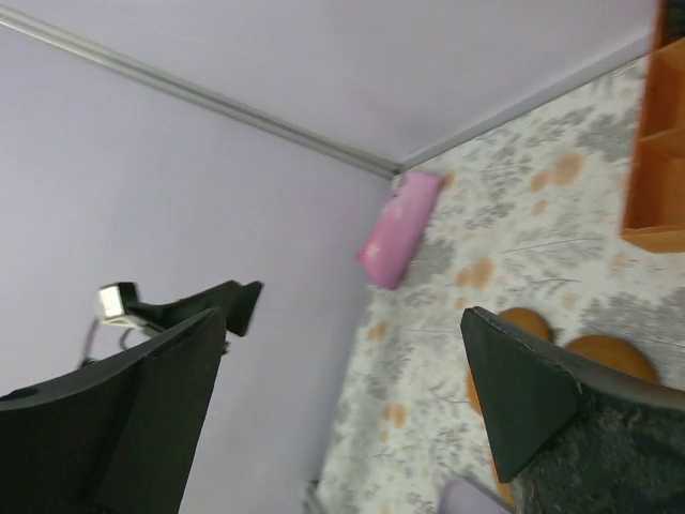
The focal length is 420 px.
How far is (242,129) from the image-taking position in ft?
2.88

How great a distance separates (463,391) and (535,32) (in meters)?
0.45

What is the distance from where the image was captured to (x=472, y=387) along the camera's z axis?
528mm

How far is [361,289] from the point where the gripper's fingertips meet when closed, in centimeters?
81.1

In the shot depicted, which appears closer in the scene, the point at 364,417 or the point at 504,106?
the point at 504,106

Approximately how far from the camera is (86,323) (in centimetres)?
76.5

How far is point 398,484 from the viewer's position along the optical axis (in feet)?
2.02

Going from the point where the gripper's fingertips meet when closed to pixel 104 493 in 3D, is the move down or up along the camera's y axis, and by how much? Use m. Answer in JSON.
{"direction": "down", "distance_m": 0.023}

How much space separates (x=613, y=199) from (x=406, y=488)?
464mm

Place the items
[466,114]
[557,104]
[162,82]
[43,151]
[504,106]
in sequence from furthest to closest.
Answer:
1. [162,82]
2. [43,151]
3. [466,114]
4. [504,106]
5. [557,104]

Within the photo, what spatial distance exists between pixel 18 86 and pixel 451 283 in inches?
32.66

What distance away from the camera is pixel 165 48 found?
0.71 m

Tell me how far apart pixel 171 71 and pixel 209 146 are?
0.15m

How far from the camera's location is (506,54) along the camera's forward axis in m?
0.53

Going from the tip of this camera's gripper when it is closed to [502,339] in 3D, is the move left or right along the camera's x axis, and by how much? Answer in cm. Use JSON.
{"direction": "right", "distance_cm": 4.2}

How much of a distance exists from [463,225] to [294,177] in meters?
0.41

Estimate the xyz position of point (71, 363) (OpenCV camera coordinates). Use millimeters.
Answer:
(-501, 185, 755)

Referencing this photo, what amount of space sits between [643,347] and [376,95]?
21.10 inches

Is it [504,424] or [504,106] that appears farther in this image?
[504,106]

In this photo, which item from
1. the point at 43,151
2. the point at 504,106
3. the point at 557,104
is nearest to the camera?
the point at 557,104

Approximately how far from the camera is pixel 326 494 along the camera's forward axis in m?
0.82

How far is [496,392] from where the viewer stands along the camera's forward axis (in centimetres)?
11.7

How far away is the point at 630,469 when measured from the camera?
0.06 metres

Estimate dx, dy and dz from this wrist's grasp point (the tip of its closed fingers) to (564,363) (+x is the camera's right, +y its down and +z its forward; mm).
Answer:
(48, 3, -60)

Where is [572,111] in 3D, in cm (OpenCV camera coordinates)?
(27.7, -18.4, 50.9)

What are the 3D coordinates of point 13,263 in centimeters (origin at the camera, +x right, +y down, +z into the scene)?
(-58.5, 0.4, 72.8)
